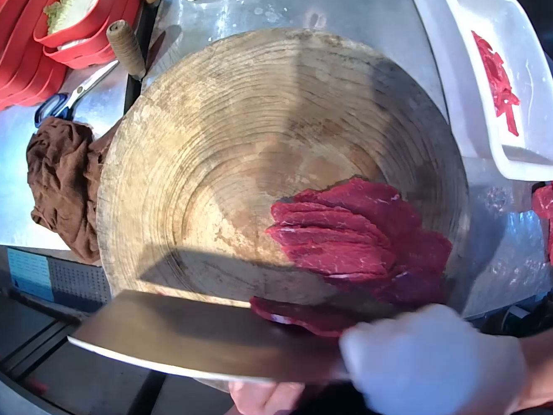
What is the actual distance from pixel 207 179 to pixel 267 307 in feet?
0.417

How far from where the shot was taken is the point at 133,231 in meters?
0.218

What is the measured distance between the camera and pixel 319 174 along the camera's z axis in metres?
0.229

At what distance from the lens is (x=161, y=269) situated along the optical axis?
225 millimetres

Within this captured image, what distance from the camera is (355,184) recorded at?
0.720 ft

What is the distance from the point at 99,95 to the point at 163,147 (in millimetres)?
205

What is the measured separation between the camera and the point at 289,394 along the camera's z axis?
5.98 inches

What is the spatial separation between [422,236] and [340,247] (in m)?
0.103

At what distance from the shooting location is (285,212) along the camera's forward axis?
21.6 centimetres

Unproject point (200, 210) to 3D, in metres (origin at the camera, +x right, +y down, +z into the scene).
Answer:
(-0.068, 0.002, 0.223)

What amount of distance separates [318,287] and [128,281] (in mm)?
191

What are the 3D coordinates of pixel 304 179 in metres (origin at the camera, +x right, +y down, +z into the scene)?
(0.025, -0.025, 0.228)

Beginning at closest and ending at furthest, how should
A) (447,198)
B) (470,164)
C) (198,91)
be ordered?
(198,91) → (447,198) → (470,164)

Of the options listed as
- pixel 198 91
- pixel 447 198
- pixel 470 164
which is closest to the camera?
pixel 198 91

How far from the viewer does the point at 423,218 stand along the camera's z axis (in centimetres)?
24.1

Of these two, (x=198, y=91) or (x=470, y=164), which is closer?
(x=198, y=91)

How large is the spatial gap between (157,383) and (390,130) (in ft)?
3.522

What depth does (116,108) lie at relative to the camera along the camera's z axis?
0.289m

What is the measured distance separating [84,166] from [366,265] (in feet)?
1.204

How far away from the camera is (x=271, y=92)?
0.714 ft

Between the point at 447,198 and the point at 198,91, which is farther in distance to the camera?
the point at 447,198

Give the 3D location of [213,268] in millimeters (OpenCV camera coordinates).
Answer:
(-59, 56, 229)
